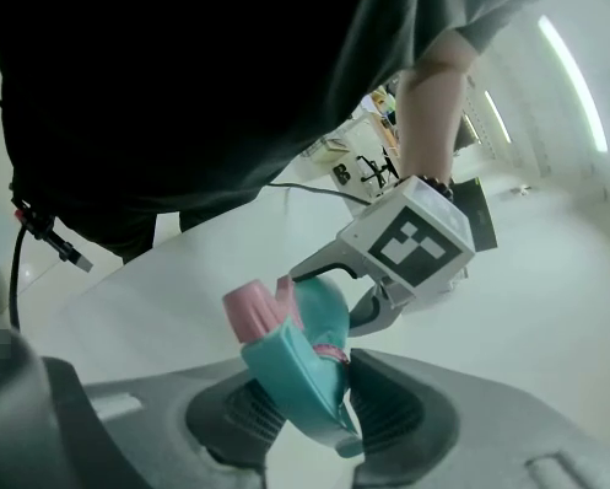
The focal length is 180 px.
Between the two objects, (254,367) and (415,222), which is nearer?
(254,367)

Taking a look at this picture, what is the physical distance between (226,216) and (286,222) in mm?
119

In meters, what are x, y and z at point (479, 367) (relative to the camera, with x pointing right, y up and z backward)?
(0.979, -0.702, -0.657)

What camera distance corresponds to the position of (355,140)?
7.473 ft

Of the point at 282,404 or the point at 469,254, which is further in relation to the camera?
the point at 469,254

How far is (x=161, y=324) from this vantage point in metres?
0.199

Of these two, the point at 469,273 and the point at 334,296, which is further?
the point at 469,273

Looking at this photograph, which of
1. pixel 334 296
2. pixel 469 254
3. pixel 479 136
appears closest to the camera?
pixel 469 254

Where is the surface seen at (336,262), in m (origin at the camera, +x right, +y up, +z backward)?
(0.036, -0.020, -0.204)

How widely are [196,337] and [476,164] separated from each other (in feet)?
20.438

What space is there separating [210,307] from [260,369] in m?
0.219

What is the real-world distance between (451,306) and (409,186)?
1.651 meters

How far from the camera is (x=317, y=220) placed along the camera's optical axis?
43.2 centimetres

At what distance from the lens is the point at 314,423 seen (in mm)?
62

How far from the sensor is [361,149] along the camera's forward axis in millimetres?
2290

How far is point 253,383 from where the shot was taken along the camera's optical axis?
2.63 inches

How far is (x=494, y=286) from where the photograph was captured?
104.1cm

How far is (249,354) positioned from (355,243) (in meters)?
0.117

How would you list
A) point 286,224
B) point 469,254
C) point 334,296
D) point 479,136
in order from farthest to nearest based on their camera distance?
1. point 479,136
2. point 286,224
3. point 334,296
4. point 469,254

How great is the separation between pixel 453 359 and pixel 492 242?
0.959m

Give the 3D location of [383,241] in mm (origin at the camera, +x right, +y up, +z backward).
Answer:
(61, 3, -136)

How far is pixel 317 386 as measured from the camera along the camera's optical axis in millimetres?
63

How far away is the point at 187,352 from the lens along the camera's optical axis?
0.207m
